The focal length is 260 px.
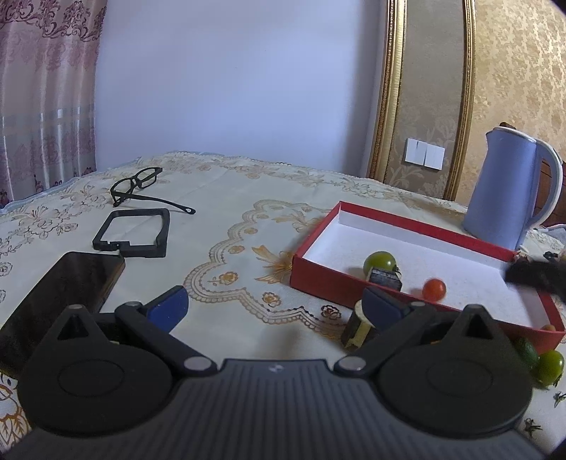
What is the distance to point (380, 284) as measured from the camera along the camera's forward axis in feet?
0.66

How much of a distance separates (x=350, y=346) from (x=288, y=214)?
245 mm

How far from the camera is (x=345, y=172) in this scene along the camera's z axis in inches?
39.28

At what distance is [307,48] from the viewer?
2.700ft

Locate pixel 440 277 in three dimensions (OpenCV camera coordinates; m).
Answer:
(0.199, 0.065, 0.268)

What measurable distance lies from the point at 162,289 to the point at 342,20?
1060 millimetres

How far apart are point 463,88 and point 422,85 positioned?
0.20 m

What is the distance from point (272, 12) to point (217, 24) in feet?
0.72

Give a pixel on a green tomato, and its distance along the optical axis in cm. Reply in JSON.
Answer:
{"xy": [379, 263], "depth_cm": 23.4}

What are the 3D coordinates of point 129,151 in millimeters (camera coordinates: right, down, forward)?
(-644, -318, 1009)

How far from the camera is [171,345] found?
67mm

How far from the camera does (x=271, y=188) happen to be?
0.51 metres

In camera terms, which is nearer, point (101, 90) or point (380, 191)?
point (380, 191)

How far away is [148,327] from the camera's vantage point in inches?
3.03

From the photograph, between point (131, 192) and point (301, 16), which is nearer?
point (131, 192)

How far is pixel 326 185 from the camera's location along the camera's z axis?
56.0cm

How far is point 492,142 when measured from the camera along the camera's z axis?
1.220 ft

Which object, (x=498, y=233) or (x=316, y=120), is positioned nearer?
(x=498, y=233)

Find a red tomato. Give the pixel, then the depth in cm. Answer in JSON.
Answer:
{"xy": [434, 288], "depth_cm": 22.3}

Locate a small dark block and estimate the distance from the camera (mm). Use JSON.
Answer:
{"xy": [357, 327], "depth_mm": 164}

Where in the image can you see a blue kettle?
(509, 191)

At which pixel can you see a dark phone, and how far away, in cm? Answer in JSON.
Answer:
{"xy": [59, 293], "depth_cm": 16.1}
